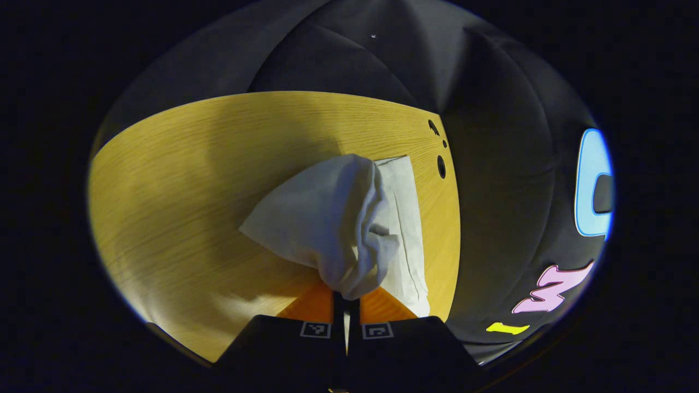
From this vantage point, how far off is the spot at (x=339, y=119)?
Approximately 14.4 cm
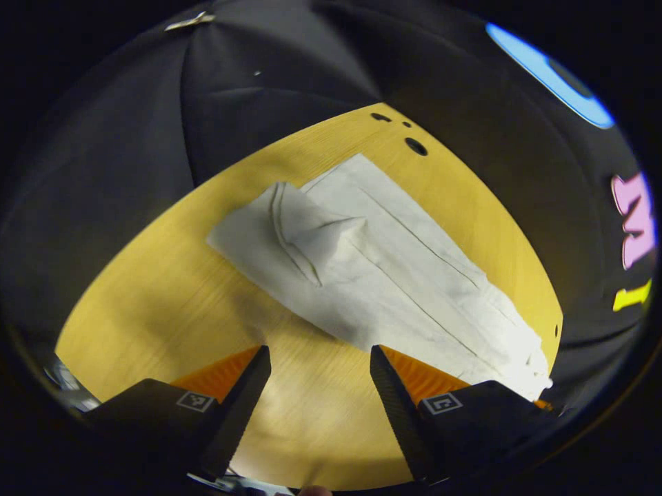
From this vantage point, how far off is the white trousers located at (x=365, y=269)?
Approximately 19.8 cm
